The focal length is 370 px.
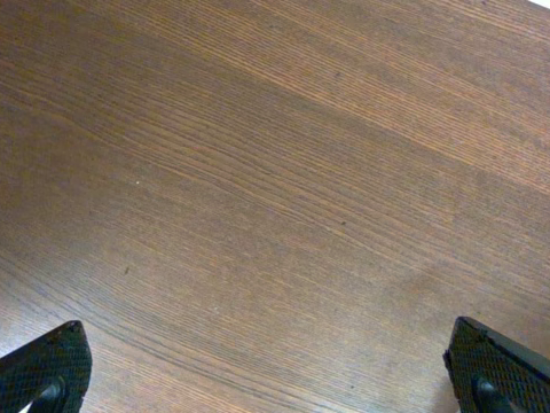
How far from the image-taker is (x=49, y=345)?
0.258 feet

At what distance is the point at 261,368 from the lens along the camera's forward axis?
0.337 meters

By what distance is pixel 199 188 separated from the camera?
1.106 ft

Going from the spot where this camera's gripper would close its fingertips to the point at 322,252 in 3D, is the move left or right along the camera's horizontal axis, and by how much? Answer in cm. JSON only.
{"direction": "right", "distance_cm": 4.4}

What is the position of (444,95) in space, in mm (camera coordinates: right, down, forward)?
(151, -99, 332)

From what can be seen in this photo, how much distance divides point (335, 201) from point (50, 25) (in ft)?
1.008

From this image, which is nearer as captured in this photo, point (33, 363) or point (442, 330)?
point (33, 363)

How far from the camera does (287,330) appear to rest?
0.337 metres

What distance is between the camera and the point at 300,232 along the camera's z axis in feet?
1.101

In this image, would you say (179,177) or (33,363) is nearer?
(33,363)

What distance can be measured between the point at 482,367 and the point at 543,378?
1.7 centimetres

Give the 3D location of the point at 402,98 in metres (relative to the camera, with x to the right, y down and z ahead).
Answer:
(0.114, -0.097, 0.333)

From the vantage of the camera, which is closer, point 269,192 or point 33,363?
point 33,363

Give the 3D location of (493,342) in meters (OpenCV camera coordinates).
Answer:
(0.046, 0.029, 0.078)

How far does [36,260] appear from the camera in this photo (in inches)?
13.43

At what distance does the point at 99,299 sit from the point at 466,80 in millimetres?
388

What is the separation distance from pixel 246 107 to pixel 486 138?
21.6 cm

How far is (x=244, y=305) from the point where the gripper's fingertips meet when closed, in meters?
0.250

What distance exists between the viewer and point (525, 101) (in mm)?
330

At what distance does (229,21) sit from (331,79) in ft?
0.349

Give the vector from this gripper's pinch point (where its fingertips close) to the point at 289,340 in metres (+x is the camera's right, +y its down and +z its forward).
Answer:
(0.015, 0.087, 0.241)

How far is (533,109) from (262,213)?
258 millimetres

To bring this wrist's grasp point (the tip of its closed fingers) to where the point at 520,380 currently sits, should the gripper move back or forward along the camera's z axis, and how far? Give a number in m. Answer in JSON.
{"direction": "back", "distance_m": 0.026}

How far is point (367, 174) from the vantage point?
1.096 feet

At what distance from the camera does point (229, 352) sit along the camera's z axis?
13.30 inches
